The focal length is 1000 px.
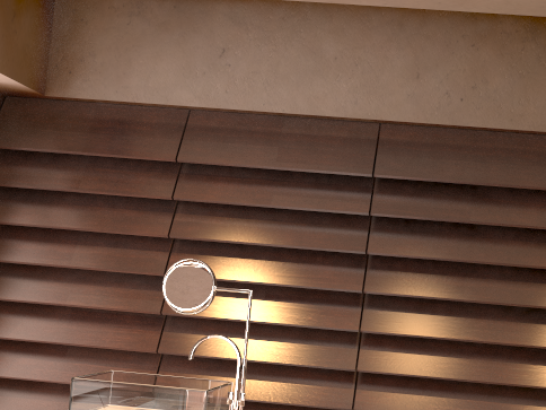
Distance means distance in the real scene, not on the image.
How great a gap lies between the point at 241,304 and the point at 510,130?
1.58 metres

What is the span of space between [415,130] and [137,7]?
1.56 m

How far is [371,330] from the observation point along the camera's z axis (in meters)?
4.79

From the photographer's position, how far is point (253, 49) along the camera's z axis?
5.11 m

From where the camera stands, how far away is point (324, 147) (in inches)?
196

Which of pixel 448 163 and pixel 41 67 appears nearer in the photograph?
pixel 448 163

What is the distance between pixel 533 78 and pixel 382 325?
1.42 metres

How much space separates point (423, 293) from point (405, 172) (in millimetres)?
594

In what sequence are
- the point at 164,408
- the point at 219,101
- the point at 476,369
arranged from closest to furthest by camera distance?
the point at 164,408 < the point at 476,369 < the point at 219,101

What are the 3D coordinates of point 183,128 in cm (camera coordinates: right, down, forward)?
(-45, -39, 516)

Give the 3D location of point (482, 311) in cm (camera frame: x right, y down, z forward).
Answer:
(102, 52, 478)

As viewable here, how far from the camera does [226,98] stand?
5.11m

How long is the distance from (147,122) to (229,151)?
479 mm

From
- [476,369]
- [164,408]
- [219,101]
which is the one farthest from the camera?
[219,101]

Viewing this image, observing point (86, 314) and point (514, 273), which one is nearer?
point (514, 273)

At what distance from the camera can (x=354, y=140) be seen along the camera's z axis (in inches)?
197

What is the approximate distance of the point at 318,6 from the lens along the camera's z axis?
5.07 meters

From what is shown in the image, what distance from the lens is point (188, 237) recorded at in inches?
197

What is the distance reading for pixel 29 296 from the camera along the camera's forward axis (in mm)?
5119

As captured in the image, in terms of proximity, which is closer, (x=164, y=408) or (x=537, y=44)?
(x=164, y=408)

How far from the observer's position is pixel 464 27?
4.93 meters

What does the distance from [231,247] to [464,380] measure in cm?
132

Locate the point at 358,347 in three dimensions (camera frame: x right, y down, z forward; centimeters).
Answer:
(42, 69, 485)
